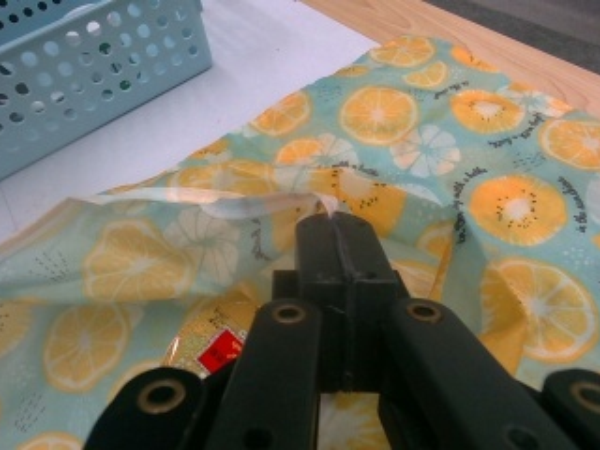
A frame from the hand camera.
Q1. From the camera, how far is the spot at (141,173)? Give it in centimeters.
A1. 28.1 cm

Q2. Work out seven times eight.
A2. Fifty-six.

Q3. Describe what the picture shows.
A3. A black gripper holds the edge of a teal, fruit-patterned bag lying on a table, with a plastic basket nearby and a shiny gold and red item by the bag.

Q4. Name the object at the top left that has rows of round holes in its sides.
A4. It is a blue-grey plastic basket.

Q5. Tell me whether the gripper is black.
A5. Yes, it's black.

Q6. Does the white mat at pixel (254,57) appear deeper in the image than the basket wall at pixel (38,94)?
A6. yes

